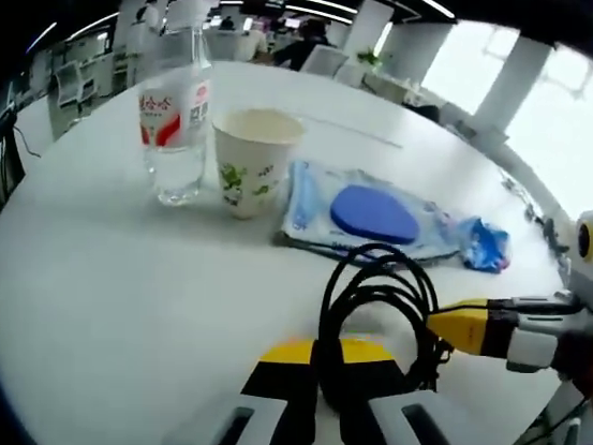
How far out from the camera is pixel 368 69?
276.7cm

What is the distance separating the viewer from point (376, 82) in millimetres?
2957

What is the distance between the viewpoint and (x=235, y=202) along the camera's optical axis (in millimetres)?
190

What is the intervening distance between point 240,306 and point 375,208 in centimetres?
17.2

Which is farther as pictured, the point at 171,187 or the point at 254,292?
the point at 171,187

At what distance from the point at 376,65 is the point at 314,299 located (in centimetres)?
379.6

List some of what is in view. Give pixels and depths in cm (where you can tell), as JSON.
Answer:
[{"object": "pale blue wipes pack", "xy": [373, 209], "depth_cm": 23.7}, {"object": "white worktop", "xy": [104, 291]}, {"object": "coiled black cable", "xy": [379, 301]}, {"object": "paper cup", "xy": [256, 156], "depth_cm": 15.3}, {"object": "small blue wrapper", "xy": [485, 243], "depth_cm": 26.2}, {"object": "clear water bottle", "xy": [174, 118]}]

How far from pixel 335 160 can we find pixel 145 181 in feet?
0.828

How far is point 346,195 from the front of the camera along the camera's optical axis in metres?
0.239

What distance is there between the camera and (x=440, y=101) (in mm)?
2629

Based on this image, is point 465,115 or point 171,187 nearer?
point 171,187

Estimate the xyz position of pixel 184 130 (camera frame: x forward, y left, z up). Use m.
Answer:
(0.145, 0.084, 0.069)

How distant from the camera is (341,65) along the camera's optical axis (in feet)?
5.942

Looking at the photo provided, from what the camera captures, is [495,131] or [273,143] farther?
[495,131]

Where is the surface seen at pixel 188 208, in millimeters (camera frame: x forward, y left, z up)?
(198, 103, 15)

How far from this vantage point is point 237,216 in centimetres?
20.1

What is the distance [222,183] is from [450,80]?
410.4 cm

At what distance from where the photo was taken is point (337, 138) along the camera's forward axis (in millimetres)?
379
